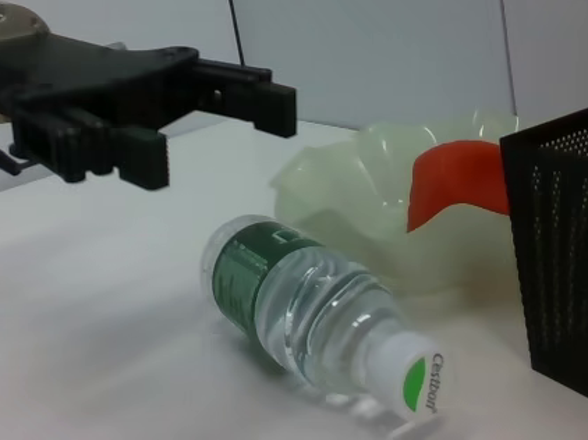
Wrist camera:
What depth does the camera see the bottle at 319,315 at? Approximately 37.1 cm.
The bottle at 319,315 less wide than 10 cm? yes
